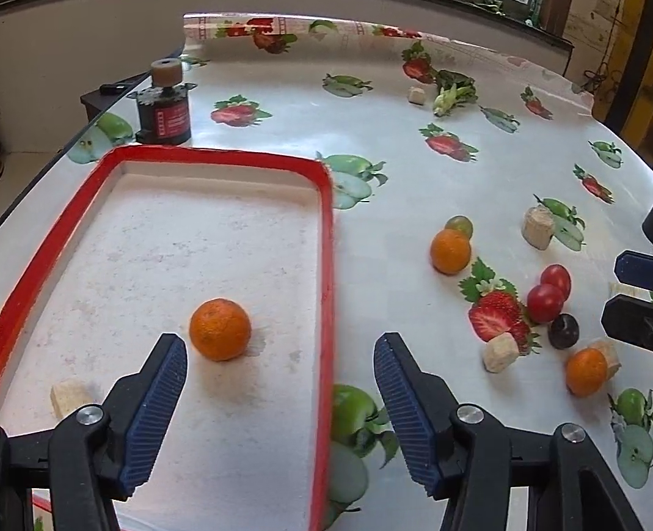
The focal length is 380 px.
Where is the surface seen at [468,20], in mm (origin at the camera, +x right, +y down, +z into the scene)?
(558, -879, 1103)

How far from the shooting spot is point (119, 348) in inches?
8.15

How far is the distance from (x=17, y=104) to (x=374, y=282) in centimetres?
202.4

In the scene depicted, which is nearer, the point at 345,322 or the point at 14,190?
the point at 345,322

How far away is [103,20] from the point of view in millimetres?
1070

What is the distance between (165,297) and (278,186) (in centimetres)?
15.0

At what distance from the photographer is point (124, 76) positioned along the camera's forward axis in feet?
4.157

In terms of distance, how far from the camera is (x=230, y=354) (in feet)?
0.675

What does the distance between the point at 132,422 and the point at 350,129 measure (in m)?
0.421

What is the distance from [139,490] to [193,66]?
23.28 inches

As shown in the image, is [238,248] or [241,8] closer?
[238,248]

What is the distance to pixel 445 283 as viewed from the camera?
29.0 centimetres

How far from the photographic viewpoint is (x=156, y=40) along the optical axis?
1168mm

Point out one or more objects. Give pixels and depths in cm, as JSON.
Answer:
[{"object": "dark plum", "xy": [564, 331], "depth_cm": 25.0}, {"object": "black jar", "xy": [164, 111], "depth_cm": 33.3}, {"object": "red-rimmed white tray", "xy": [329, 270], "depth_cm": 24.6}, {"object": "green tomato", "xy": [460, 225], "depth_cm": 30.7}]

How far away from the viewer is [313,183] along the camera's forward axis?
0.335 metres

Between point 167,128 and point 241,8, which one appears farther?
point 241,8

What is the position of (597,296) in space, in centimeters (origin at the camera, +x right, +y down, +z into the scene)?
(27.6, 3.5, 30.9)

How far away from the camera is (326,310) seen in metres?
0.229
